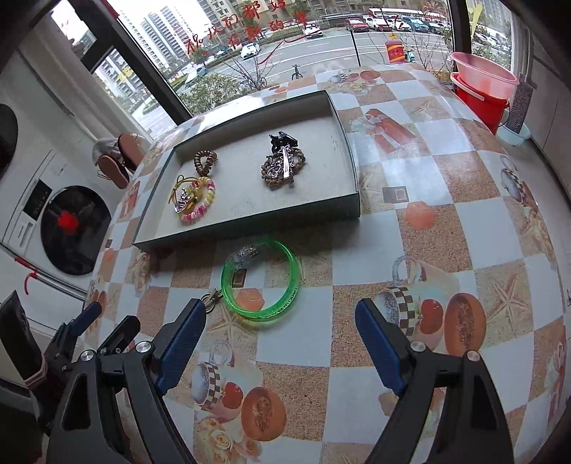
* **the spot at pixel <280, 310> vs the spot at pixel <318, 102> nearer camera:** the spot at pixel <280, 310>
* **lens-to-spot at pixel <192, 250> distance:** 25 centimeters
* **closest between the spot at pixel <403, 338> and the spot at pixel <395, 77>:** the spot at pixel <403, 338>
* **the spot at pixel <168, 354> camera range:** 7 centimeters
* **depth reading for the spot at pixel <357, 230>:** 19 centimeters
